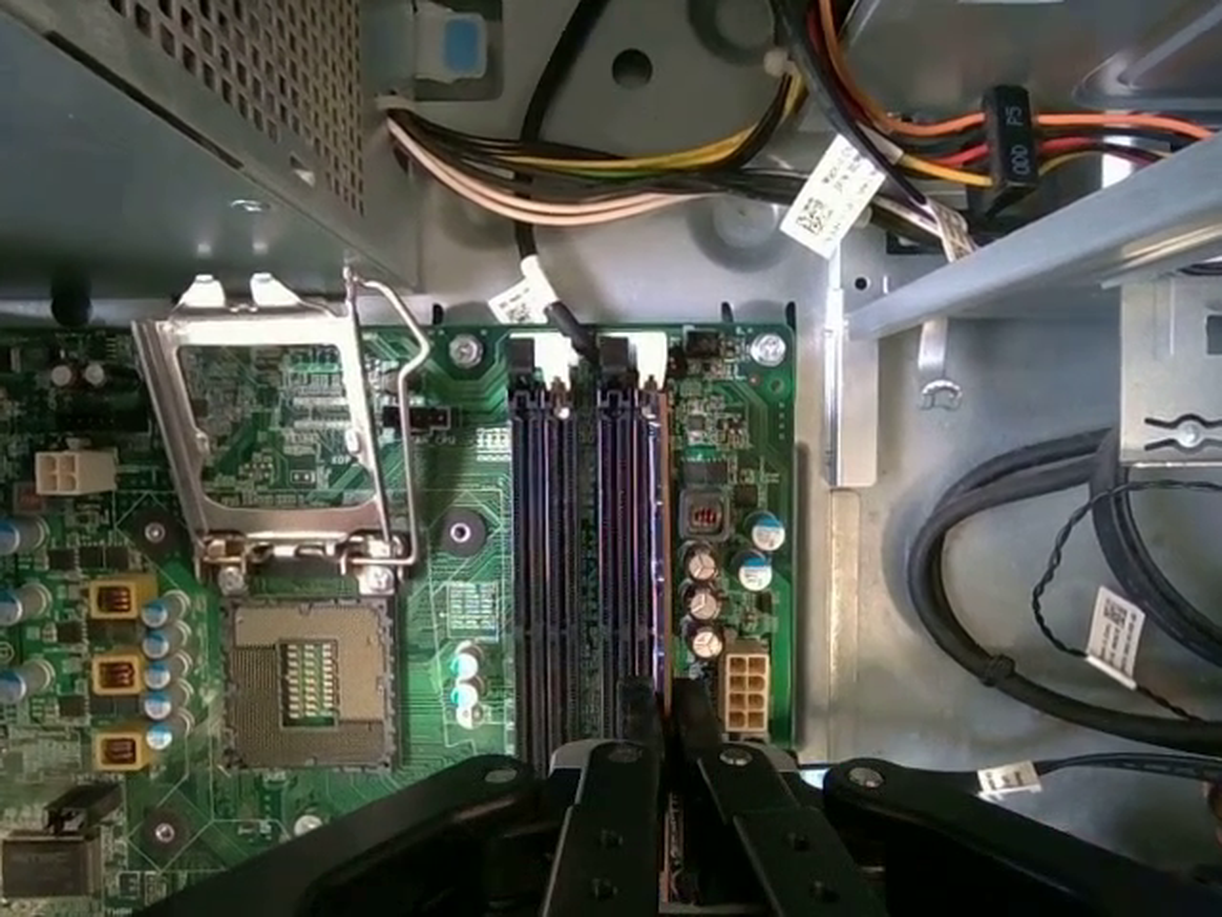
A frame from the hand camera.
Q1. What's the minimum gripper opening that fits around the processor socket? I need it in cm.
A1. Close to 3.9 cm.

